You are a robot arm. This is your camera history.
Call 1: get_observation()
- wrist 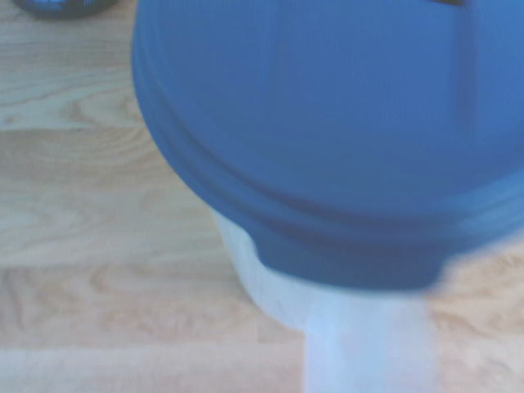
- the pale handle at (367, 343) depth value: 29 cm
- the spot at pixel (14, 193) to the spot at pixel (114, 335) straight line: 13 cm
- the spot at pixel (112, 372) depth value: 29 cm
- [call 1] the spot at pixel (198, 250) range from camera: 32 cm
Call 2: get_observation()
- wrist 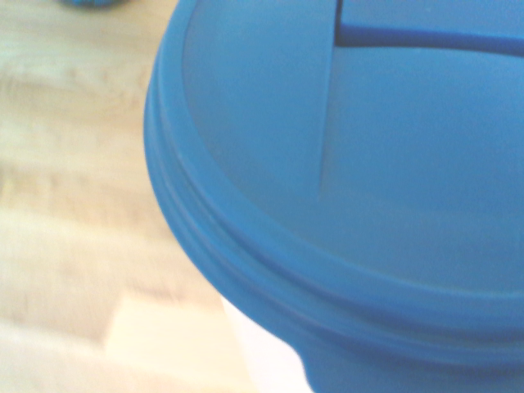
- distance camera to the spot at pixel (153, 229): 45 cm
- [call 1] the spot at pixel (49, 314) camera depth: 31 cm
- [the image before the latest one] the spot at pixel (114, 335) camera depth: 30 cm
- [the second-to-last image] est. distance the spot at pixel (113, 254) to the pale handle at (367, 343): 17 cm
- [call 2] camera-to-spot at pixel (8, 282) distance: 44 cm
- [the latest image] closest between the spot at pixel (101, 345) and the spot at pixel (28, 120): The spot at pixel (101, 345)
